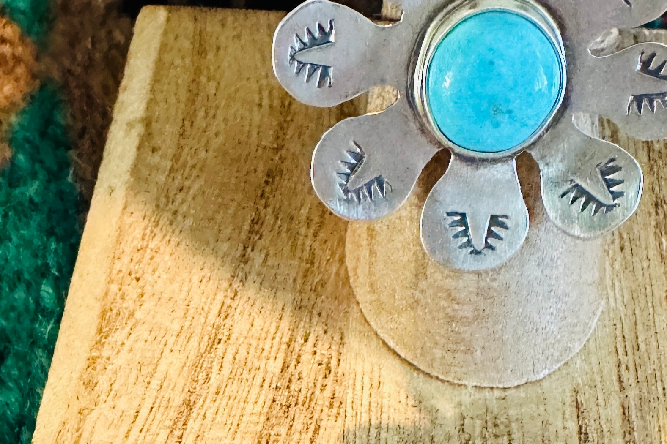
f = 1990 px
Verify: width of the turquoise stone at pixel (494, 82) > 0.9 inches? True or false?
False
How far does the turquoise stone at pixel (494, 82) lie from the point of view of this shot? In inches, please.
6.4 inches or so.
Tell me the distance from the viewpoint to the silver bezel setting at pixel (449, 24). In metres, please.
Roughly 0.162 metres.
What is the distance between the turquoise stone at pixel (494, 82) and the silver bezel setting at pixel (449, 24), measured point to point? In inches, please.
0.2 inches or so.
